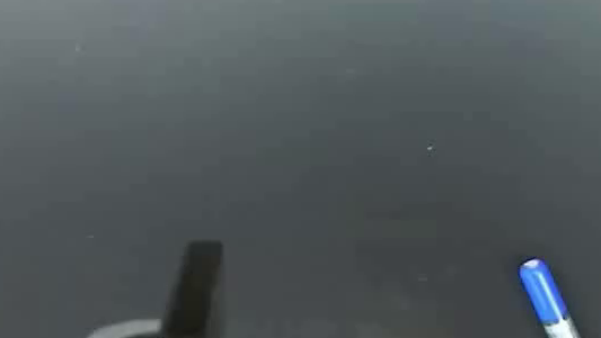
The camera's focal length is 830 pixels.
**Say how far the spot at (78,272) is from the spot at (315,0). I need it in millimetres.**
Just about 254 mm.

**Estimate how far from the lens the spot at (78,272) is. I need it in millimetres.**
582 mm or so.

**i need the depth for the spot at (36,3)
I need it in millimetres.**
I'd estimate 531 mm.

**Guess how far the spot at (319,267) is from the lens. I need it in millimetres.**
Looks like 552 mm.

